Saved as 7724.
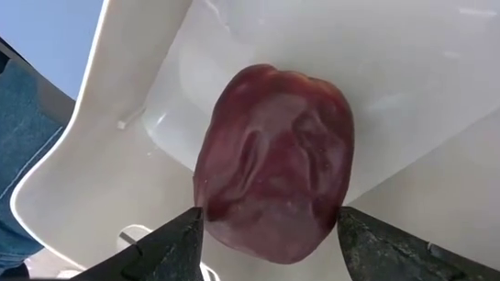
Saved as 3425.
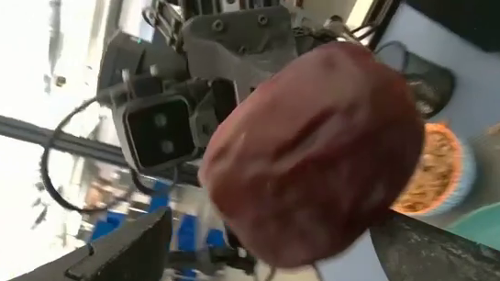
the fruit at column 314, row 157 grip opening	71 millimeters
